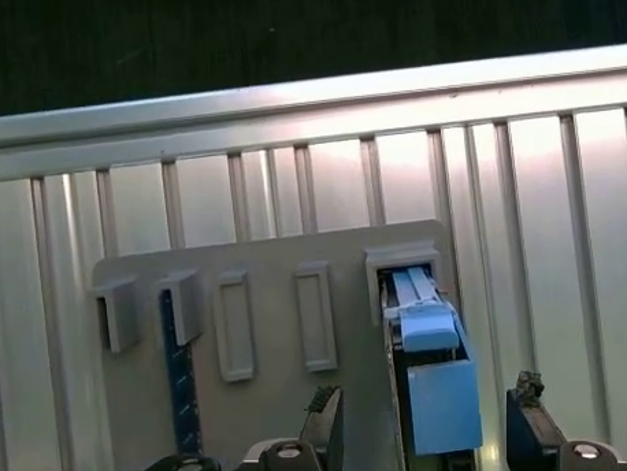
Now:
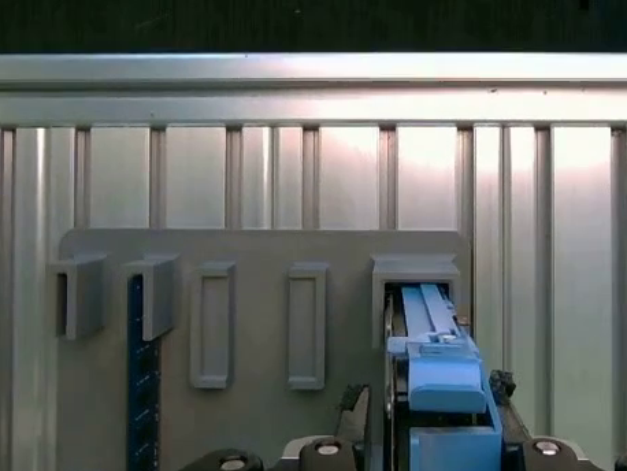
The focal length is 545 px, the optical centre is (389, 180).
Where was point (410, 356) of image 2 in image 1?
[401, 318]
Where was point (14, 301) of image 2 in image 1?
[59, 327]
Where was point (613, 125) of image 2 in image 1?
[561, 113]
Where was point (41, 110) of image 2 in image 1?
[64, 158]
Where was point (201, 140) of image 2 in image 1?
[207, 168]
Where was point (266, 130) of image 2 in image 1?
[262, 153]
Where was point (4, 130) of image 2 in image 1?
[33, 180]
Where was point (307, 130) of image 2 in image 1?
[298, 149]
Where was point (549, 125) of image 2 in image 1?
[506, 120]
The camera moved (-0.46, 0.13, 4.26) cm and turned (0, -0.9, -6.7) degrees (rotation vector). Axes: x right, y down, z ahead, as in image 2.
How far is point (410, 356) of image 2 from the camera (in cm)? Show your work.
Match in image 1: (401, 318)
Lens distortion: small
Corrected for the turn = (401, 318) rotated by (0, 0.9, 6.7) degrees = (393, 319)
Disparity in y = 319 - 356 = -37 px
Pixels from centre = 319 - 180 = 139 px
Depth = (focal length * move down - pixels from centre * move ahead) / disparity = (545 * 0.13 - 139 * 4.26) / (-37) = (70.85 - 592.14) / (-37) = -521.29 / (-37) = 14.1 cm
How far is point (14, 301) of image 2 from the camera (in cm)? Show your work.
Match in image 1: (59, 327)
Lens distortion: too large to triangulate
Estimated depth ≈ 27.6 cm
